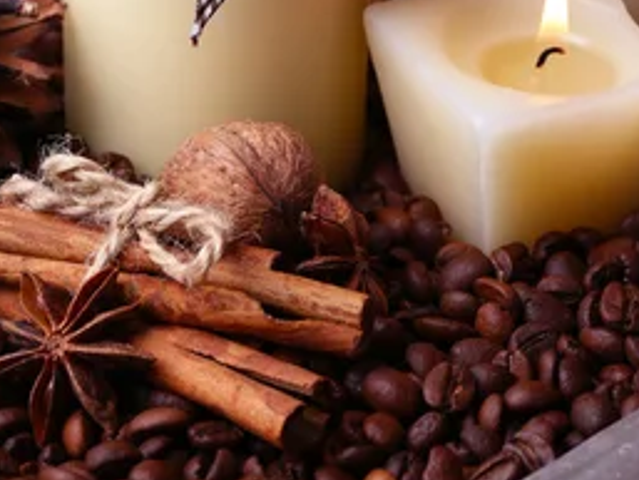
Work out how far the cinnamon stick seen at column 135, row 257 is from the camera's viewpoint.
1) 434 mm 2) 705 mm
2

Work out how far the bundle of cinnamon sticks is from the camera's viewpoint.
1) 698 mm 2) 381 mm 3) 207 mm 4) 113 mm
1

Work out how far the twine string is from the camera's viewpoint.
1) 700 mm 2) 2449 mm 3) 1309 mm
1

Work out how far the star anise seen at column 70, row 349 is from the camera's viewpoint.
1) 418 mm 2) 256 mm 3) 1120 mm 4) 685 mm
4

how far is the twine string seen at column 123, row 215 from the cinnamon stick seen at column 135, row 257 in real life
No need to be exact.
10 mm

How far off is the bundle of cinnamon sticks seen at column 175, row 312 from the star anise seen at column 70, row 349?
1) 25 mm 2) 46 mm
1

